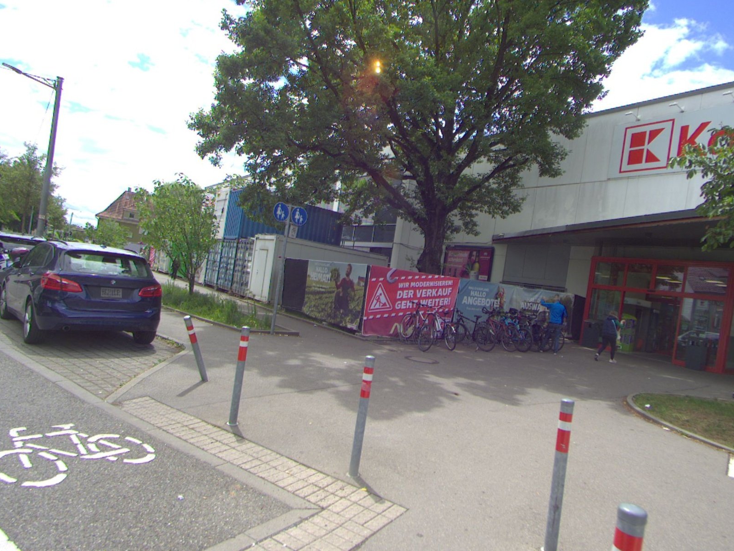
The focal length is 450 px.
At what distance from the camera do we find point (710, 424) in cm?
672

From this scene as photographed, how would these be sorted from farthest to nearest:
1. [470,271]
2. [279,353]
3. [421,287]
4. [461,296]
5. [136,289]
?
1. [470,271]
2. [461,296]
3. [421,287]
4. [279,353]
5. [136,289]

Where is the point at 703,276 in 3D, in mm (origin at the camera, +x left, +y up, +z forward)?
(-12925, -26, 16989)

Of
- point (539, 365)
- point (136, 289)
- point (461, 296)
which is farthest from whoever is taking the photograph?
point (461, 296)

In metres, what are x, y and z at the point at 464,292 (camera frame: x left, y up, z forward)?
(-3.24, -0.53, 14.83)

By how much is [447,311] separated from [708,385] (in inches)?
280

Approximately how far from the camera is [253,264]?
830 inches

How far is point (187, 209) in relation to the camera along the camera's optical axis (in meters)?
14.1

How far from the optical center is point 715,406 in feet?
27.0

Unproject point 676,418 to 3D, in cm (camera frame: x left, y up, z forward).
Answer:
(-492, -218, 698)

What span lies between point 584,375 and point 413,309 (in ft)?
16.5

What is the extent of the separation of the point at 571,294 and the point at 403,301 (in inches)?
344

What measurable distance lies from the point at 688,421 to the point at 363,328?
7844 mm

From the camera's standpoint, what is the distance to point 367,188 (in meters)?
24.0

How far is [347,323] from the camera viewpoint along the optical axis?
1334cm

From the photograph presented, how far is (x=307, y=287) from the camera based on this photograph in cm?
1570

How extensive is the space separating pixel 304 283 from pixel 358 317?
364 centimetres

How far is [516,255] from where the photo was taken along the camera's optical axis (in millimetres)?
23898

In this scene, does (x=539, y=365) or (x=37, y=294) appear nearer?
(x=37, y=294)

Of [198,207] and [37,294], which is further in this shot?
[198,207]

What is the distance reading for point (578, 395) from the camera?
8135 mm

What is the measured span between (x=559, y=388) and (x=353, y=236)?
2418cm

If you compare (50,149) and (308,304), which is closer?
(308,304)
